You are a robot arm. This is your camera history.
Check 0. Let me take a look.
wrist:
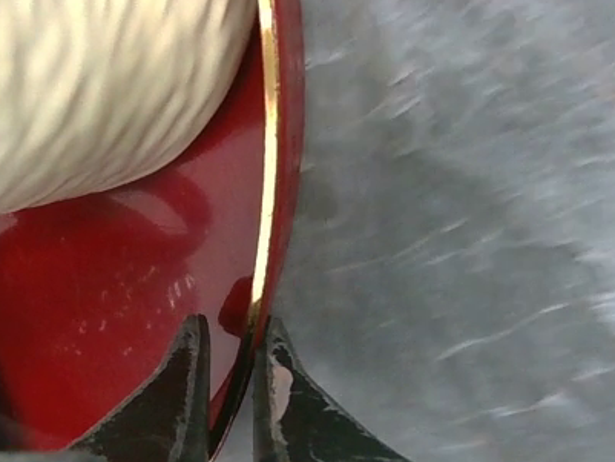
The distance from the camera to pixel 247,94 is 0.133m.
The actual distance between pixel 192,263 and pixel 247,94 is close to 0.041m.
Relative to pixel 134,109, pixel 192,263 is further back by 0.035m.
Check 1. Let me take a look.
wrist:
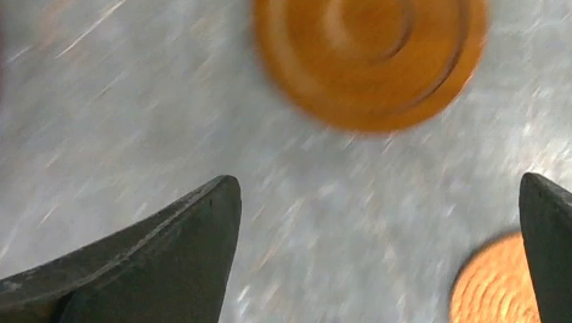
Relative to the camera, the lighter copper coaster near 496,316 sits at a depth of 0.267m.
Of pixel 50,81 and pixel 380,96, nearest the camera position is pixel 380,96.
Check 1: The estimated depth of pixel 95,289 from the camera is 0.083m.
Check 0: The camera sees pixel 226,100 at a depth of 0.136m.
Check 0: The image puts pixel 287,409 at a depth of 0.092m.
